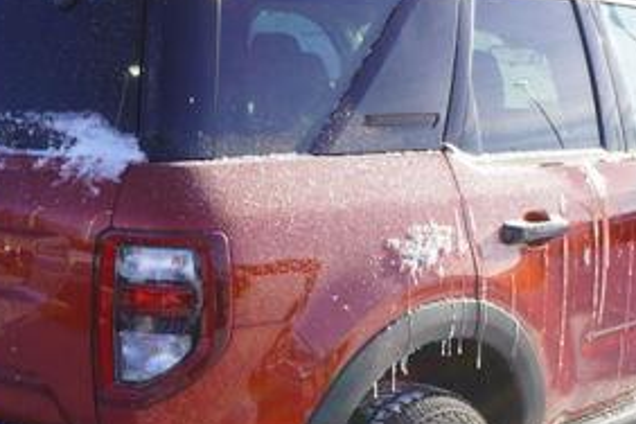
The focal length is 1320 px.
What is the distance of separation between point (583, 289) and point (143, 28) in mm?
1516

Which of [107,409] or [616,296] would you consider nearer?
[107,409]

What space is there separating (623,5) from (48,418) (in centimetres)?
236

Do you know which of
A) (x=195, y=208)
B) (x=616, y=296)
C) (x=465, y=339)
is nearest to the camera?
(x=195, y=208)

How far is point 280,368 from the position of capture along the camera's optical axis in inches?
107

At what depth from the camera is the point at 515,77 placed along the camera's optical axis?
3635mm

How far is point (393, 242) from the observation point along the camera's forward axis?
298 centimetres

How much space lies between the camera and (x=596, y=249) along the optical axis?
3.67 metres

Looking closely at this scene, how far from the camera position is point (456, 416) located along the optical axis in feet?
10.3

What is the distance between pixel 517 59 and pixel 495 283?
716 mm

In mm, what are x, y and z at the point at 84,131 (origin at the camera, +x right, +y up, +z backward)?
(-484, 165, -2750)

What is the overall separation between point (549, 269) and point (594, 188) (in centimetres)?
36

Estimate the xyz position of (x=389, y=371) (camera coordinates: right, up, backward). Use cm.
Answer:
(17, -37, -306)

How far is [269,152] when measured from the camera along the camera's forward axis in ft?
9.36

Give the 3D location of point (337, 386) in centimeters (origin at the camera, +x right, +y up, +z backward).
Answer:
(4, -38, -284)

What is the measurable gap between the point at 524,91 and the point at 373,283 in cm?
99

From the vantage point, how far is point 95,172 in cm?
268

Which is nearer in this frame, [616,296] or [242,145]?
[242,145]

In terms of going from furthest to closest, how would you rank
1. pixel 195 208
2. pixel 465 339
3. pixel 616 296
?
pixel 616 296 → pixel 465 339 → pixel 195 208

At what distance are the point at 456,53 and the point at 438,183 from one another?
383mm

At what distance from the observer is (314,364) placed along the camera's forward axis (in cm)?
279

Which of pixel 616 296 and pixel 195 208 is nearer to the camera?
pixel 195 208

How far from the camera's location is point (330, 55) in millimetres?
3049
